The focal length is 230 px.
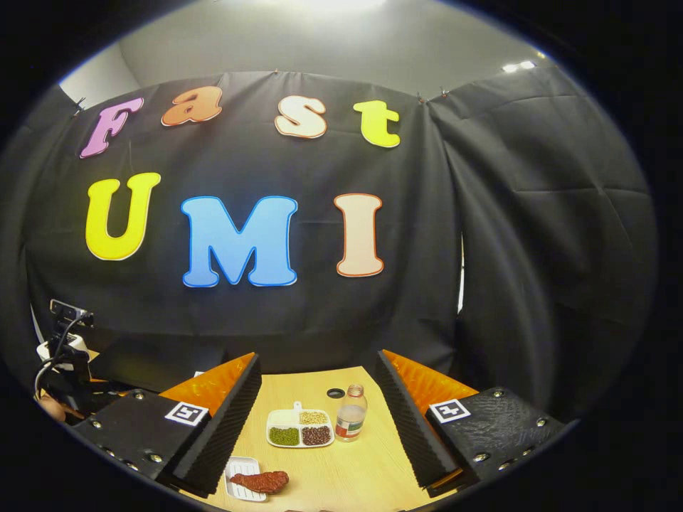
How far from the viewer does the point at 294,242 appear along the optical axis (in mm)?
682

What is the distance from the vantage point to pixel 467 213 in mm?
773

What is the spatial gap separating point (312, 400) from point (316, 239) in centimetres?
55.4

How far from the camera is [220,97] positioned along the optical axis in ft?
1.805

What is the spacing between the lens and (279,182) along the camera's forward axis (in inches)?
25.85

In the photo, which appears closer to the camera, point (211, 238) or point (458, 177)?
point (211, 238)

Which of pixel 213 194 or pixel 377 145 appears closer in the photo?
pixel 213 194

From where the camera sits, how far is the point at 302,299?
2.277 feet

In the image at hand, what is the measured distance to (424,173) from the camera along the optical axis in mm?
829

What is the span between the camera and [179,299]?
554 millimetres

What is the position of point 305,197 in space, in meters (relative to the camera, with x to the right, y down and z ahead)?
(-0.109, -0.210, 0.690)

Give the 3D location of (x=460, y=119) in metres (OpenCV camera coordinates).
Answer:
(0.556, -0.682, 0.737)

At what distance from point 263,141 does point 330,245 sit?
0.452 meters

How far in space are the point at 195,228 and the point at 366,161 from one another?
2.075 ft

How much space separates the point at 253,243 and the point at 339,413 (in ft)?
1.822

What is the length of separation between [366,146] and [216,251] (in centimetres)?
66.9

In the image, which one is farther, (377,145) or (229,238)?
(377,145)

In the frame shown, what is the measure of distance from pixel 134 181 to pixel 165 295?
1.420ft

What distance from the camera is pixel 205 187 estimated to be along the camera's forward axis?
569mm

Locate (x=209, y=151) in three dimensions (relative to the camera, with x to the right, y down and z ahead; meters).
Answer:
(-0.404, -0.381, 0.562)

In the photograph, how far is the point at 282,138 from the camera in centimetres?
65.1
